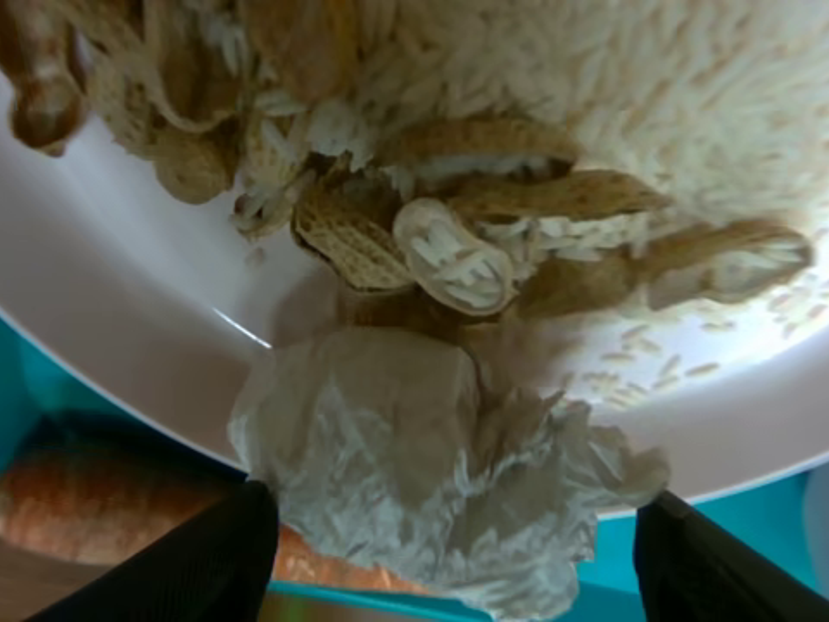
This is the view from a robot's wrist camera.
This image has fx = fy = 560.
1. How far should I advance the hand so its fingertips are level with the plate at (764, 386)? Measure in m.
0.027
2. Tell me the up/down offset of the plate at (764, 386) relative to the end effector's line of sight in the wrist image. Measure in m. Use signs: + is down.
-0.007
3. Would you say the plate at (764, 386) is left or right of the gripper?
right
